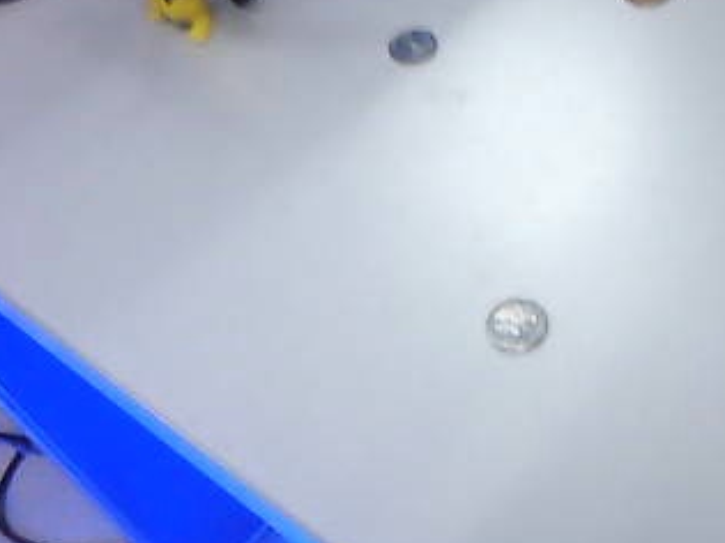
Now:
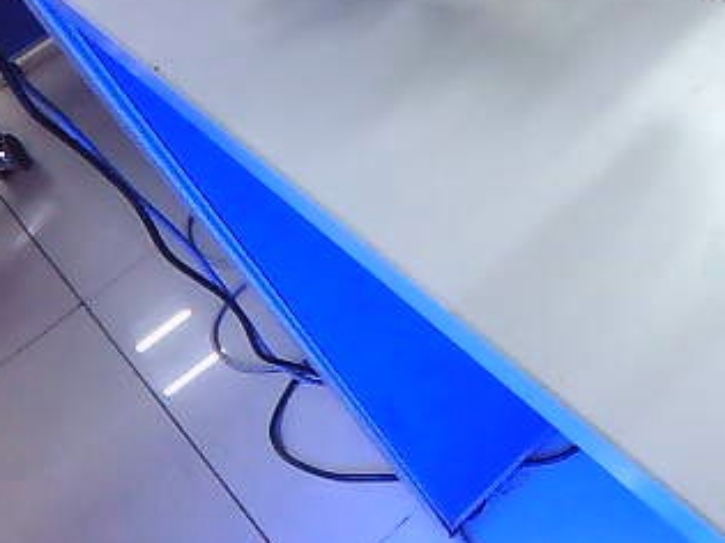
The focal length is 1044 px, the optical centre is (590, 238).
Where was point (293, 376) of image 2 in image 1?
[17, 449]
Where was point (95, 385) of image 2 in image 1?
out of view
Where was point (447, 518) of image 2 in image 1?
out of view
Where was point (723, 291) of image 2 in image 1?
[394, 349]
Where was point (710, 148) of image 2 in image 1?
[387, 211]
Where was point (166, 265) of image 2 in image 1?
out of view
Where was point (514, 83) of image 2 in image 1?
[195, 149]
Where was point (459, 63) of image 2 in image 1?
[139, 128]
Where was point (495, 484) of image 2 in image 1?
out of view
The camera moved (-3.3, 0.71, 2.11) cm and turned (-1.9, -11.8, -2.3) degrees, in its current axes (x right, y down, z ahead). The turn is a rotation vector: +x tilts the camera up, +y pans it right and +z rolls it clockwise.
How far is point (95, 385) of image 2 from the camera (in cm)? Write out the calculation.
Same point in image 1: out of view, so can't triangulate
Estimated depth ≈ 133.2 cm
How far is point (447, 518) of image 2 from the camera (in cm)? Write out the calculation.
Same point in image 1: out of view, so can't triangulate
Estimated depth ≈ 106.1 cm
